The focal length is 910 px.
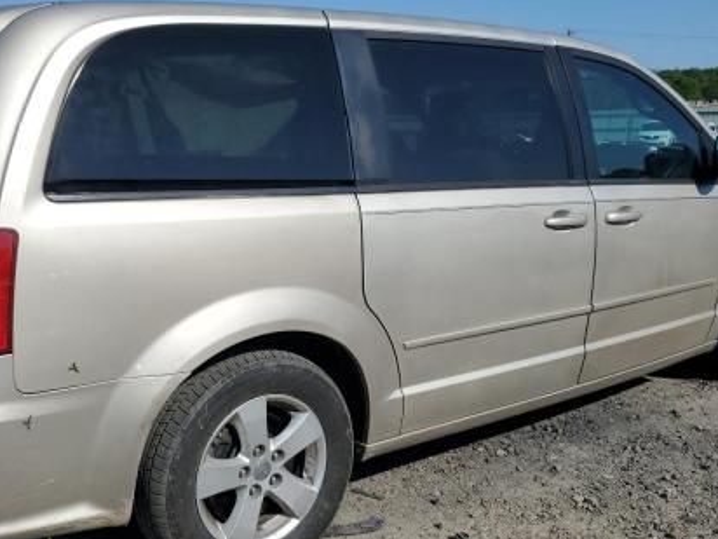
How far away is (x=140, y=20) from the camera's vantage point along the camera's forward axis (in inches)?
108

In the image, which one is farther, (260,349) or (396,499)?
(396,499)

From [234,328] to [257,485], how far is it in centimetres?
55

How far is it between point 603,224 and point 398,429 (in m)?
1.33

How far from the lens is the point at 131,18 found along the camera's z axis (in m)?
2.74

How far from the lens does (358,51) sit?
3271 millimetres

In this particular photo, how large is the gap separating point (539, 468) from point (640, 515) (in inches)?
21.2

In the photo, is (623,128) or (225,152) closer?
(225,152)

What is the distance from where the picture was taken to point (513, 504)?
3.61 m

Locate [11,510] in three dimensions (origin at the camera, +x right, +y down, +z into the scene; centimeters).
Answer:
(-97, 67, 247)

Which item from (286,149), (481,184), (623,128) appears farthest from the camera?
(623,128)

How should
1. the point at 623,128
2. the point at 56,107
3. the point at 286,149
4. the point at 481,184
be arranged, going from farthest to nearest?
the point at 623,128
the point at 481,184
the point at 286,149
the point at 56,107

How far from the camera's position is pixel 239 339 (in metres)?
2.77

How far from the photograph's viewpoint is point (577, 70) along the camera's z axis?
4090 mm

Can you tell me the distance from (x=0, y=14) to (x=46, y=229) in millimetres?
728

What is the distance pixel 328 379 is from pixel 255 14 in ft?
4.09

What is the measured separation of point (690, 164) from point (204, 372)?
2.89 meters

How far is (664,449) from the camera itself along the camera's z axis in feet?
13.8

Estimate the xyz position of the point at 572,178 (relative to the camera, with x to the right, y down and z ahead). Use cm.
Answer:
(90, -38, 391)

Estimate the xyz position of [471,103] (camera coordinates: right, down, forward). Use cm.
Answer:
(44, -65, 364)

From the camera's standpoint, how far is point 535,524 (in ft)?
11.3

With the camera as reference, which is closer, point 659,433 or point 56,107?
point 56,107

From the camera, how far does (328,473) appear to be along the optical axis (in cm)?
309
